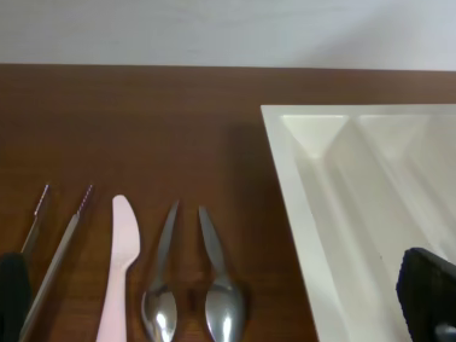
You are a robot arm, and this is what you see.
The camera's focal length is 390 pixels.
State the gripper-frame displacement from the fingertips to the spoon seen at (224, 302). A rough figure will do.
6mm to the right / 141mm down / 111mm forward
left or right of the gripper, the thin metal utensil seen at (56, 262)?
left
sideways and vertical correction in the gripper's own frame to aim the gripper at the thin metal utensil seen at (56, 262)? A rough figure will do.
123mm to the left / 148mm down
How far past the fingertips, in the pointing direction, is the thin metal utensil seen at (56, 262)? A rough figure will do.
approximately 153mm
